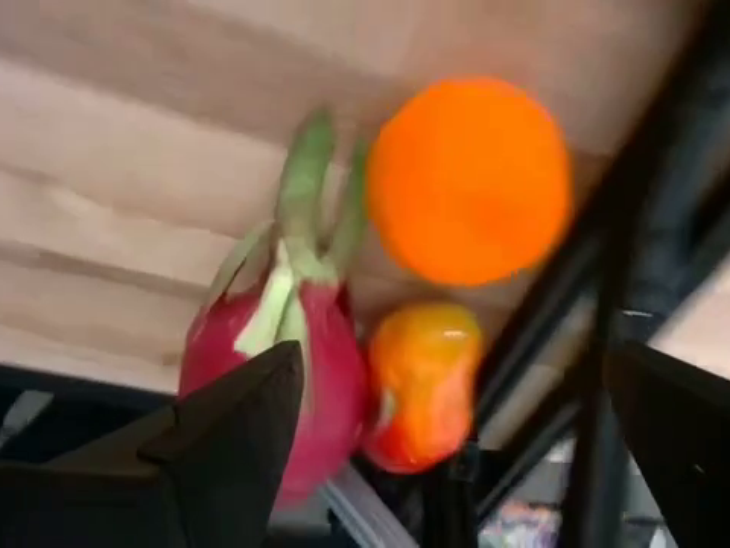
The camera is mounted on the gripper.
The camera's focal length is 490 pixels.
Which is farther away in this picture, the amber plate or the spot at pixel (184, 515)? No amber plate visible
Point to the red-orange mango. (420, 385)
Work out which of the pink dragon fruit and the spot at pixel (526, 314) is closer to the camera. The pink dragon fruit
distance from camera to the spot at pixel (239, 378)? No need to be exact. 9 centimetres
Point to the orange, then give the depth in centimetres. (469, 180), 17 centimetres
